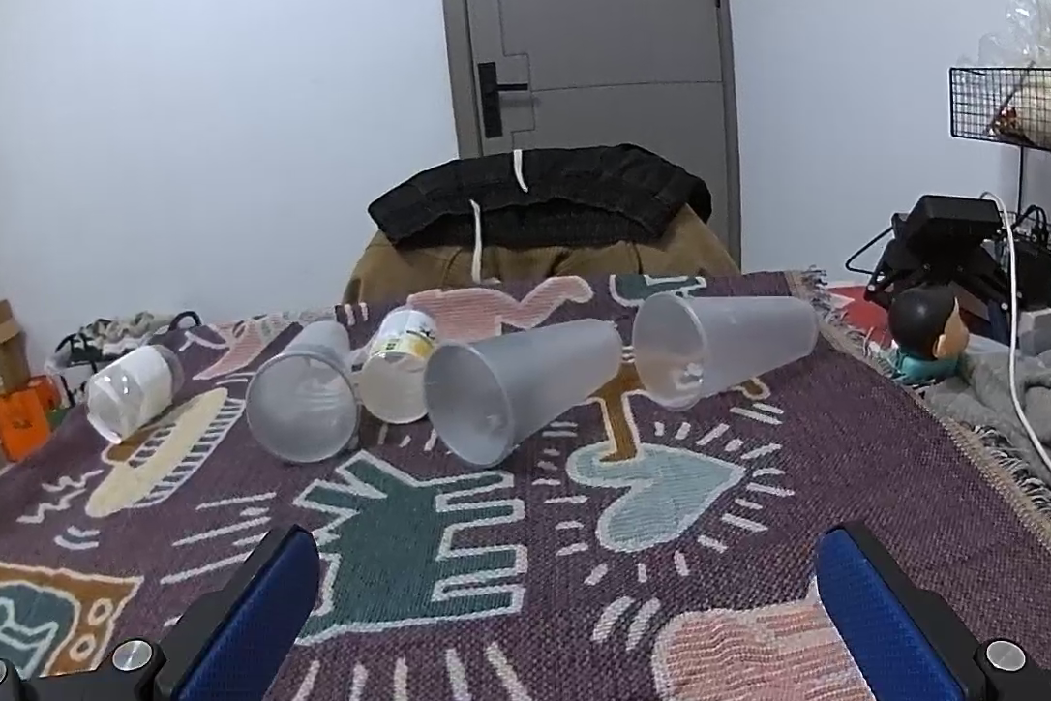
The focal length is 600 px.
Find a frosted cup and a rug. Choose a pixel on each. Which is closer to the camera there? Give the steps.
Frosted cup: at (495, 391), depth ≈ 36.2 cm
Rug: at (570, 697), depth ≈ 22.1 cm
Depths: 22.1 < 36.2
Closer to the camera: rug
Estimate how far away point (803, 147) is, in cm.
134.7
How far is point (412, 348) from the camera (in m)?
0.449
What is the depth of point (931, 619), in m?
0.071
